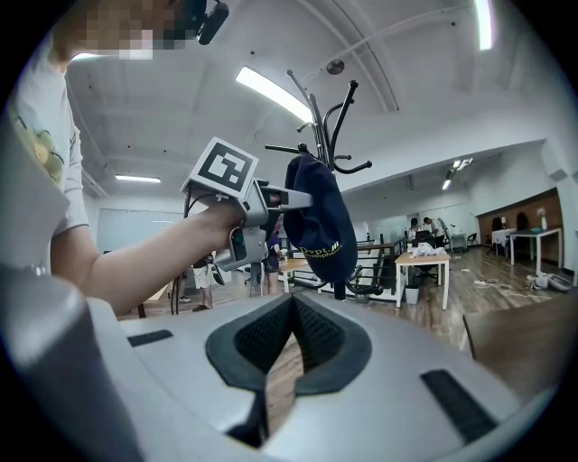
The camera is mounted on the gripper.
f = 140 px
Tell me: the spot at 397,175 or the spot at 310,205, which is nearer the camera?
the spot at 310,205
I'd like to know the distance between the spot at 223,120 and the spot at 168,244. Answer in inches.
125.3 inches
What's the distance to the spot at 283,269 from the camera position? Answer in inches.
93.5 inches
